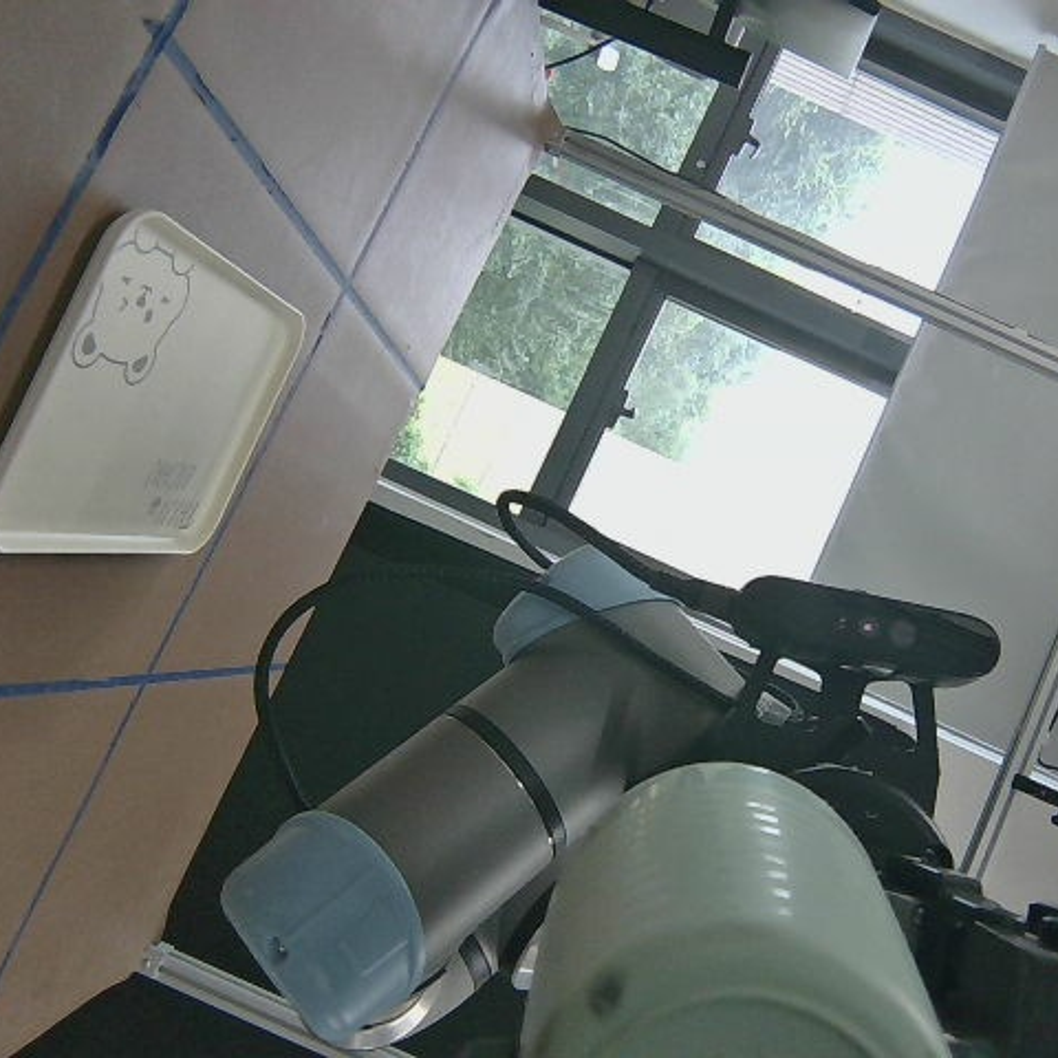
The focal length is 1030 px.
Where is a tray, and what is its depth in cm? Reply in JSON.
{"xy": [157, 384], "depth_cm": 70.9}
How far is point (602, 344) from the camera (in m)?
2.849
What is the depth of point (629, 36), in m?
1.175
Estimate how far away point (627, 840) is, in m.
0.163
